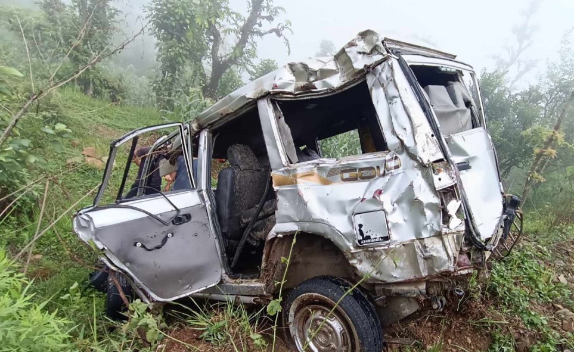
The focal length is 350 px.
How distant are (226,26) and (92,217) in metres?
11.1

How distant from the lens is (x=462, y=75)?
2993 millimetres

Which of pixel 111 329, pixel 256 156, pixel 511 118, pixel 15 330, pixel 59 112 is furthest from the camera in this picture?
pixel 511 118

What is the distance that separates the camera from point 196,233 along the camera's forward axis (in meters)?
2.86

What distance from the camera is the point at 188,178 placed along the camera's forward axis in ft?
10.8

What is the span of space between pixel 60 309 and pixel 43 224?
2.04m

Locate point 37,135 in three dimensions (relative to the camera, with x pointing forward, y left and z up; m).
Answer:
(3.85, 2.76, 0.45)

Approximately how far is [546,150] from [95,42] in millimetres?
11437

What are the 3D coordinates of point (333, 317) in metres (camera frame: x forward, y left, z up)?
(2.32, -0.31, -0.96)

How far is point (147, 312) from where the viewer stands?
282 cm

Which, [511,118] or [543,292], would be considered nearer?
[543,292]

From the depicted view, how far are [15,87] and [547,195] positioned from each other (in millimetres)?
12725

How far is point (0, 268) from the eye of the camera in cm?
206

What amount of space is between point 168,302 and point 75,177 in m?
4.53

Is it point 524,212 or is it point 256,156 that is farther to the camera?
point 524,212

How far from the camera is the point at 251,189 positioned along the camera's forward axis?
3.45m

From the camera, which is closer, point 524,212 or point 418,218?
point 418,218

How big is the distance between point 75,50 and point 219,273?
375 inches

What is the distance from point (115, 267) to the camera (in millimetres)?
2553

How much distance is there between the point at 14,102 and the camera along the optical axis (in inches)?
154

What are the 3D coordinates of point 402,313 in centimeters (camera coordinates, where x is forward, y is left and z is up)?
(227, -76, -91)

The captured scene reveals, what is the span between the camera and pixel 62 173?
283 cm

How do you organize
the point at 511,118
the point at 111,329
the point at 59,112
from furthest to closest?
the point at 511,118, the point at 59,112, the point at 111,329
